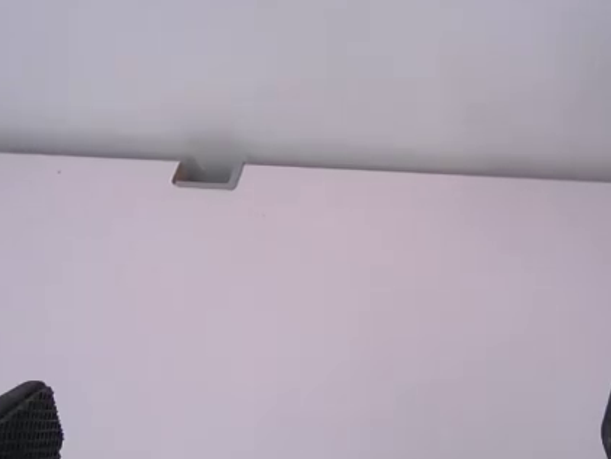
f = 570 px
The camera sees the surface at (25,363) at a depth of 448 mm.
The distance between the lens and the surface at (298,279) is 457 mm.
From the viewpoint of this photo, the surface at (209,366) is 424 mm away.
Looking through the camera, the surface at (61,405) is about 423 mm away.
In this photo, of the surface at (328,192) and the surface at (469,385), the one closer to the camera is the surface at (469,385).
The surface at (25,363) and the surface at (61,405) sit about 52 mm from each other.
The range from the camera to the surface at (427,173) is 532 mm.
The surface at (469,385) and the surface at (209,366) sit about 185 mm from each other.
